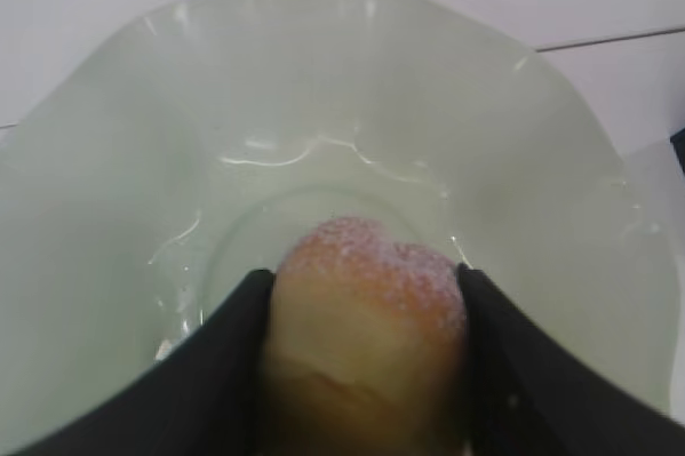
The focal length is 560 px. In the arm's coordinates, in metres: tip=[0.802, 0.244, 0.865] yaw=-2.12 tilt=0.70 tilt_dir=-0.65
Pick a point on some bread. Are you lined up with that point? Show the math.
Bread: at (366, 332)
Spot straight below the gripper: (366, 310)
Offset right in the picture ≈ -0.003 m
Offset up in the picture ≈ -0.005 m
Picture right, in the arm's axes = (cos(yaw), sin(yaw)) = (cos(-2.12), sin(-2.12)) = (-0.522, -0.853)
Picture up, in the arm's axes = (-sin(yaw), cos(yaw)) = (0.853, -0.522)
Move = offset right × picture right + offset up × picture up = -0.003 × (-0.522, -0.853) + (-0.005) × (0.853, -0.522) = (-0.003, 0.005) m
Goal = tip + move = (0.802, 0.244) + (-0.003, 0.005) = (0.799, 0.249) m
Distance to move = √((-0.003)² + 0.005²) = 0.006 m
Lined up (within 0.02 m)? 0.006 < 0.02, so yes
